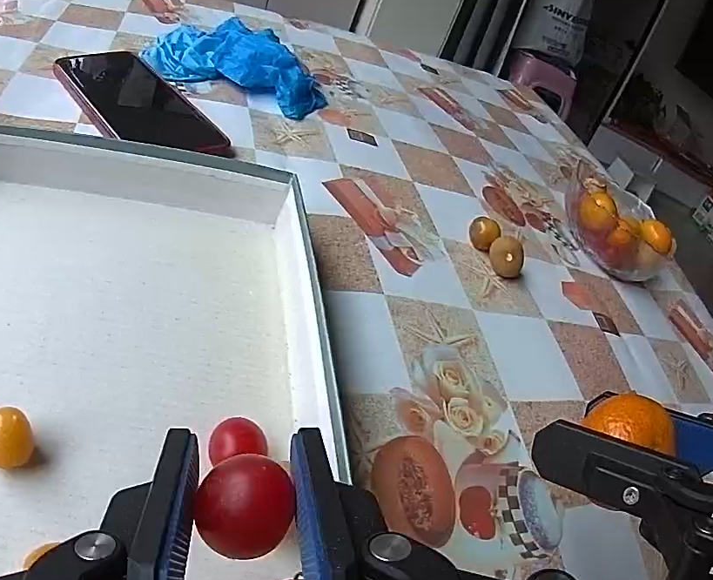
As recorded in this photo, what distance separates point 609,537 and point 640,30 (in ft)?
8.41

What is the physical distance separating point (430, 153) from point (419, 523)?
1.118 feet

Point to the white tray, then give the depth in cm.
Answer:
[101, 269], 23.0 cm

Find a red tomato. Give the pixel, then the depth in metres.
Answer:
(245,506), 0.100 metres

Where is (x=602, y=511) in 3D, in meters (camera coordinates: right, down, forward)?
(0.139, 0.115, 0.253)

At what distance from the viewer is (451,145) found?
20.06 inches

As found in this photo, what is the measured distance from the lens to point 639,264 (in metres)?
0.43

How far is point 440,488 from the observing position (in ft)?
0.74

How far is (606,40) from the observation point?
6.838ft

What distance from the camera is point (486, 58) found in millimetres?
1674

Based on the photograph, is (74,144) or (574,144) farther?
(574,144)

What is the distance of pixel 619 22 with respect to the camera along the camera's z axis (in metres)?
2.03

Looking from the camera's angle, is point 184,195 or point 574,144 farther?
point 574,144

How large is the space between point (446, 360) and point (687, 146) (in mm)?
3288

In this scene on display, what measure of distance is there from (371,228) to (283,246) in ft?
0.26

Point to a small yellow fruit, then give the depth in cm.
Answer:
(5, 436), 14.0 cm

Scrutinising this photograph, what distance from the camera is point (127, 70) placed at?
0.37 m

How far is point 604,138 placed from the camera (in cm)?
240.5

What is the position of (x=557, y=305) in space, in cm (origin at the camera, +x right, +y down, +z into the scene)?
(14.8, 1.0, 37.4)

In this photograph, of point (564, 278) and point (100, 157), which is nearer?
point (100, 157)
